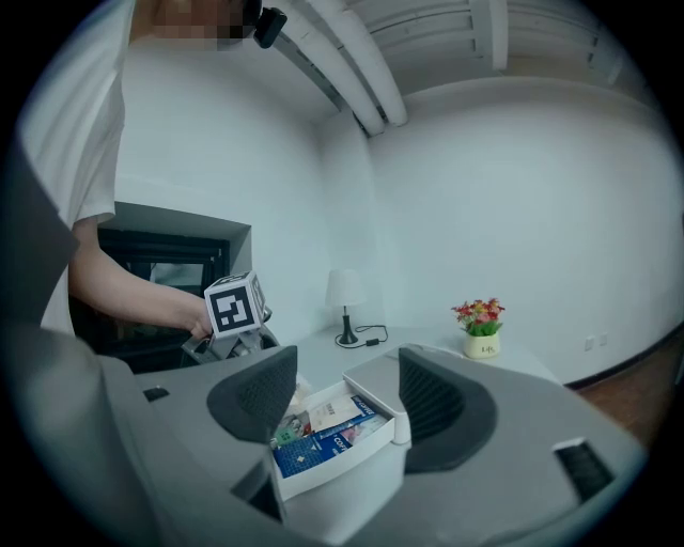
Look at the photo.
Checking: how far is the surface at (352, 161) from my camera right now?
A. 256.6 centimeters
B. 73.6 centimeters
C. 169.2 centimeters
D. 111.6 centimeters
D. 111.6 centimeters
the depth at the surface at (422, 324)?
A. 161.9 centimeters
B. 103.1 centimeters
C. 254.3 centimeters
B. 103.1 centimeters
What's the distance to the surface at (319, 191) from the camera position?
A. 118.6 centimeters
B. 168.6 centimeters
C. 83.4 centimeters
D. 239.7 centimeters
A. 118.6 centimeters
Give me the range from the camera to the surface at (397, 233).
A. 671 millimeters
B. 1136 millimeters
B. 1136 millimeters
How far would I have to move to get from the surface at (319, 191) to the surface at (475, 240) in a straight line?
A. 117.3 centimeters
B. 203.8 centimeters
A. 117.3 centimeters
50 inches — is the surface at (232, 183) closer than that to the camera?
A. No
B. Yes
B. Yes
